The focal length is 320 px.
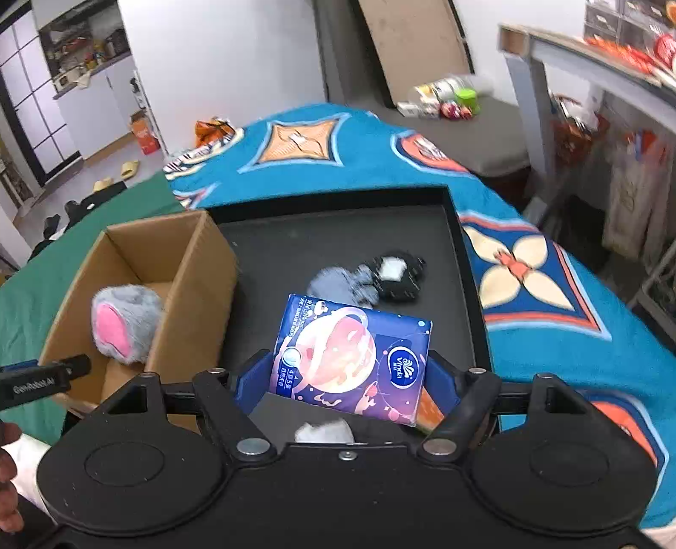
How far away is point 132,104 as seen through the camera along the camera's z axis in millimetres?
1827

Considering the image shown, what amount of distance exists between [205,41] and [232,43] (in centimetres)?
13.8

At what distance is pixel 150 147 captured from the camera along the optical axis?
1702 mm

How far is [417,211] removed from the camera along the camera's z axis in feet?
1.196

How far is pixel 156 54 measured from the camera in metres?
1.024

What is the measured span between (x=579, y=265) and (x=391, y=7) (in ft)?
2.471

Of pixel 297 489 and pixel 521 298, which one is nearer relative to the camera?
pixel 297 489

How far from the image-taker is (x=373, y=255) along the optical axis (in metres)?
0.333

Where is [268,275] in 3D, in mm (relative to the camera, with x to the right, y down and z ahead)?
(-75, 1, 339)

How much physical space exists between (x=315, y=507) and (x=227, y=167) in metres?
0.570

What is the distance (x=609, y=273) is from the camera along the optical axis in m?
0.534

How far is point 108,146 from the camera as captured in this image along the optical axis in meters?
1.941

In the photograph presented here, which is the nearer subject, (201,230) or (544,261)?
(201,230)

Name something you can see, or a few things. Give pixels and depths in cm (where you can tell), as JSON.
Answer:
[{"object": "black tray", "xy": [339, 236], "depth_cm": 35.8}, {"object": "blue patterned blanket", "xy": [530, 270], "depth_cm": 29.3}, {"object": "blue tissue pack", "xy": [354, 358], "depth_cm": 11.8}, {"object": "shelf", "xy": [594, 62]}]

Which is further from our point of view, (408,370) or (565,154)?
(565,154)

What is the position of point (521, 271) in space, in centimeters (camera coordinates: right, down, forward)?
(19.2, -0.4, 29.5)

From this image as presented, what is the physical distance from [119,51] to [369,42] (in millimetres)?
2425

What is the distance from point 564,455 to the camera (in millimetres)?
43
